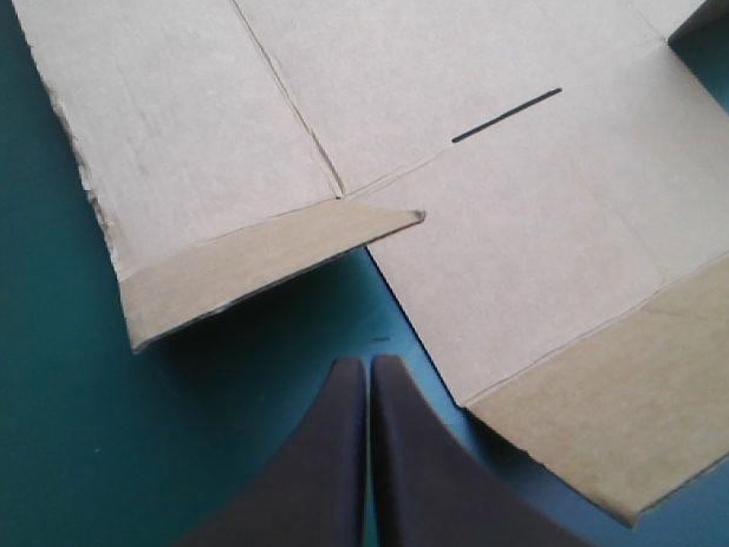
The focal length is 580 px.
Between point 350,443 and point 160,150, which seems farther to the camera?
point 160,150

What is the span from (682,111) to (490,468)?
0.574 feet

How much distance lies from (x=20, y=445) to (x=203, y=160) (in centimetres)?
13.0

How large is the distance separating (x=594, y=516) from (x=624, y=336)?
0.212ft

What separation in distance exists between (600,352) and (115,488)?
0.181 metres

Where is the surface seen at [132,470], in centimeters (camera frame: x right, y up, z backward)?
(-8.4, -7.2, -21.8)

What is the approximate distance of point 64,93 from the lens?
0.852 feet

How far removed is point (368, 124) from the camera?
25.6 cm

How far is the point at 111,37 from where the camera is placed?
26.8cm

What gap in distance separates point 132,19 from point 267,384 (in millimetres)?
183

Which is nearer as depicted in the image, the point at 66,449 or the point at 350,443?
the point at 350,443

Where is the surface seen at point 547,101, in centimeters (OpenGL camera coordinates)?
(8.2, 7.7, -25.9)

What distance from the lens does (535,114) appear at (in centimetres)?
25.8

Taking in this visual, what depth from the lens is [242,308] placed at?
23.3 centimetres

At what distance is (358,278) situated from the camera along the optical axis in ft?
0.777

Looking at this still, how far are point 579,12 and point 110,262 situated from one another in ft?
0.782

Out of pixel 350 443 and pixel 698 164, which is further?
pixel 698 164

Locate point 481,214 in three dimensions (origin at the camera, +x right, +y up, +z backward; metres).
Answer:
(0.049, 0.025, -0.245)

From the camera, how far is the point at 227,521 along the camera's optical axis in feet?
0.218

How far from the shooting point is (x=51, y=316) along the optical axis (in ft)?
0.765

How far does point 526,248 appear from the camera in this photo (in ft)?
0.790
